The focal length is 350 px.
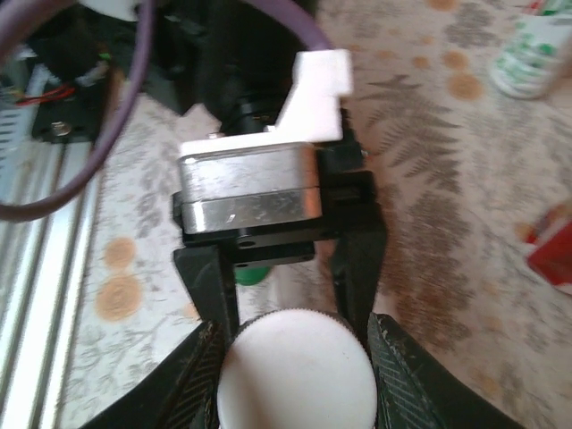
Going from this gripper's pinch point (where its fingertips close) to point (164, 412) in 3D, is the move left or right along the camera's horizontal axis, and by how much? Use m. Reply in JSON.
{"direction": "left", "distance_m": 0.022}

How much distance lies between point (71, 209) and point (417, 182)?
33.2cm

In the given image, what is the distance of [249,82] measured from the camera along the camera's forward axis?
0.582 ft

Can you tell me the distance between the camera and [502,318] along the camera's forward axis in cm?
28.0

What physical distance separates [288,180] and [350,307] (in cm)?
8.6

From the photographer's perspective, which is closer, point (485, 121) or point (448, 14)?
point (485, 121)

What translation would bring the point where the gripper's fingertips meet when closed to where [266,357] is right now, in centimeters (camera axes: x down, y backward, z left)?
(0.1, 1.4, 0.7)

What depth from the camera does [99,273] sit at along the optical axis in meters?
0.304

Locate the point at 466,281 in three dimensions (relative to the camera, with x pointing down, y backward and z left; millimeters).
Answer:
(54, -293, -152)

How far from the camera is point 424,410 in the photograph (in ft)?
0.190

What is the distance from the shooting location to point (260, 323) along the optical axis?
3.35 inches

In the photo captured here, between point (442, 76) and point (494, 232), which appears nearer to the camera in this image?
point (494, 232)

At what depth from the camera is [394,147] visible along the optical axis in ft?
1.153

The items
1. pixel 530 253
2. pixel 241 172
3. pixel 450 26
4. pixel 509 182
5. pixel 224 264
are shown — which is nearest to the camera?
pixel 241 172

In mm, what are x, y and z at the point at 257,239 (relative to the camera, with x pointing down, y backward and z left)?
(10, -163, 14)

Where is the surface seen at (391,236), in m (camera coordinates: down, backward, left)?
(0.017, -0.312, -0.094)

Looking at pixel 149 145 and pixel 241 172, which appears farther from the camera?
pixel 149 145

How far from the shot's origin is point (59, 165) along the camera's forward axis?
13.73 inches

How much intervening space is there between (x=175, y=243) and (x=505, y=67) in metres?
0.374

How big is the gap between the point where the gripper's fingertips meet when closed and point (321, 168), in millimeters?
51

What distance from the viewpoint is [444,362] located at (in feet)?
0.880

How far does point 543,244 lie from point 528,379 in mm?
104

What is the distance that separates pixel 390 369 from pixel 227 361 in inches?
1.48

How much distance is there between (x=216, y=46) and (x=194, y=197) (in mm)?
85

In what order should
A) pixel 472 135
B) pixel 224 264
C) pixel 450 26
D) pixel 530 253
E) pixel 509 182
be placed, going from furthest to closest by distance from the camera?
pixel 450 26
pixel 472 135
pixel 509 182
pixel 530 253
pixel 224 264

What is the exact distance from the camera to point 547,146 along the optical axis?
347 millimetres

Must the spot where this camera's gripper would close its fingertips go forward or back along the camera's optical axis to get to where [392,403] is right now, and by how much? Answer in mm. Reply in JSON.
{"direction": "back", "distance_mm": 17}
